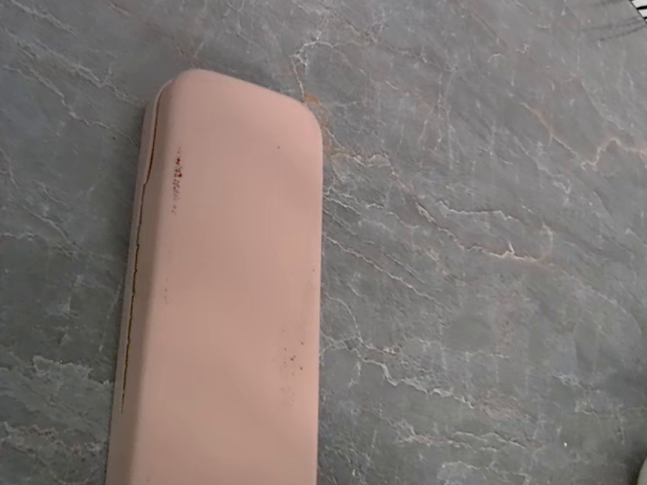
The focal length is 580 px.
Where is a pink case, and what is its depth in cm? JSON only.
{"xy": [211, 449], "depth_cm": 19.0}
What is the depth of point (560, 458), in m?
0.319
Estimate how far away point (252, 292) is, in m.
0.207
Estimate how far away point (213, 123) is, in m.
0.214
